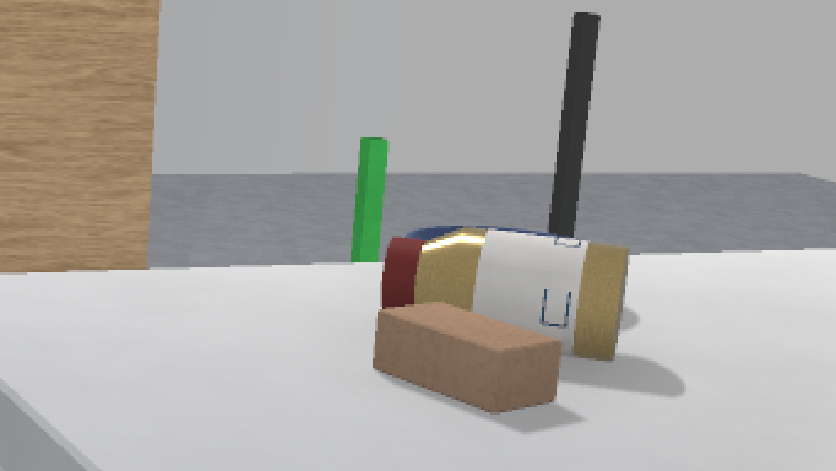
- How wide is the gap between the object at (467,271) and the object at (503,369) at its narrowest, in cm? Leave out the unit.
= 1.3
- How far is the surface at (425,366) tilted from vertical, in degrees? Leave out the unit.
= 0
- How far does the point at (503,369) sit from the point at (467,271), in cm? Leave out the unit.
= 8.0
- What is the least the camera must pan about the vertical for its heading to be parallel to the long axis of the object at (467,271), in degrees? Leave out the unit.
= 80
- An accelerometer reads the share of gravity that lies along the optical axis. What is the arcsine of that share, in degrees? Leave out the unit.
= 11
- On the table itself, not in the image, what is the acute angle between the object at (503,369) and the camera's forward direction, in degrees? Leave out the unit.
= 45
